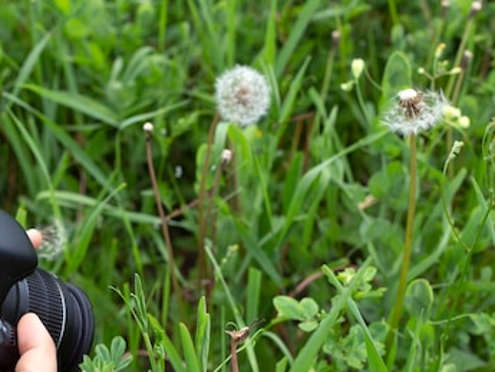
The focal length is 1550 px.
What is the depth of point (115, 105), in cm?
112.5
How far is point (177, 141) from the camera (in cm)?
114.7
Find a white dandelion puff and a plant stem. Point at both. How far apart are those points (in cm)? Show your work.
White dandelion puff: at (415, 112), depth ≈ 82.4 cm
Plant stem: at (406, 246), depth ≈ 87.7 cm
Gap in the image plane ≈ 6.9 cm
Depth gap = 87.7 - 82.4 = 5.3 cm
Distance = √(gap in the image plane² + depth gap²) = √(6.9² + 5.3²) = 8.7 cm
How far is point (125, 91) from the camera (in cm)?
111.5
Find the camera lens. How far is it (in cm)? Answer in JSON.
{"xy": [55, 315], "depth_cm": 85.4}
